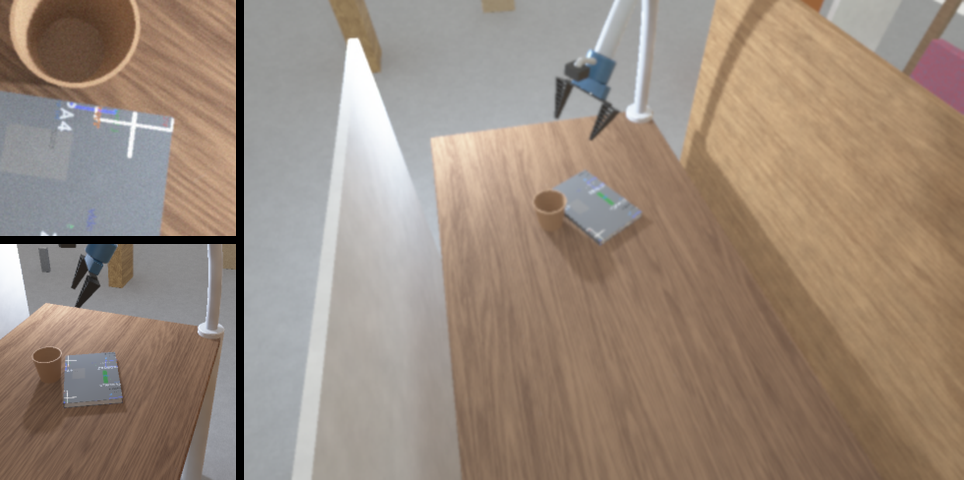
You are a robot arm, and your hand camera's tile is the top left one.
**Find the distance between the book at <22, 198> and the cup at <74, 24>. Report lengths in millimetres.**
145 mm

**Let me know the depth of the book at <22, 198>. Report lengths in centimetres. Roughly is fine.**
36 cm

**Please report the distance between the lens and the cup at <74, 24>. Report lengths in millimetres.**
388 mm

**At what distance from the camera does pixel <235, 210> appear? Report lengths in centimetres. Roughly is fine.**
40 cm

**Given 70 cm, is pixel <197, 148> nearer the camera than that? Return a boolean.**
True

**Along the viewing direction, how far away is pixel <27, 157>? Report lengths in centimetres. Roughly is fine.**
36 cm

